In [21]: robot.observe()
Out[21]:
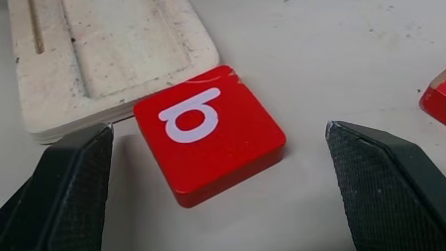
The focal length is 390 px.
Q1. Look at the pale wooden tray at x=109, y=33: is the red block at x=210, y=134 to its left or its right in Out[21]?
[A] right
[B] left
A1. A

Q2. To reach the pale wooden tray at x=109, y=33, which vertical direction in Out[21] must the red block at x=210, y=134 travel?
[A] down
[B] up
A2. B

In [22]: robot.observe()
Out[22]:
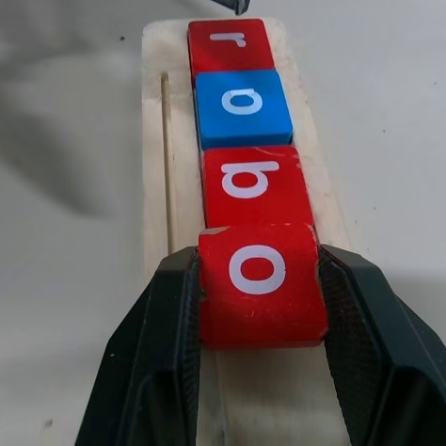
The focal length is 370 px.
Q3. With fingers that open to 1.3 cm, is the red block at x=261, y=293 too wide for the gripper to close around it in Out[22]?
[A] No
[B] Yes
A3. B

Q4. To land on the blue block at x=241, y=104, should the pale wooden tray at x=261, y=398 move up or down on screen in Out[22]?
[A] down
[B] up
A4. B

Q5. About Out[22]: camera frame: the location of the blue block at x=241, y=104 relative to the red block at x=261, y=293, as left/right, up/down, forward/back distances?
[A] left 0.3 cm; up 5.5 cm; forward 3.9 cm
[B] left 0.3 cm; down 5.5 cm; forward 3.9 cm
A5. A

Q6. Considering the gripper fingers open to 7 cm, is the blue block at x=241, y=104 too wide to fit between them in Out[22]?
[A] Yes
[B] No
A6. B

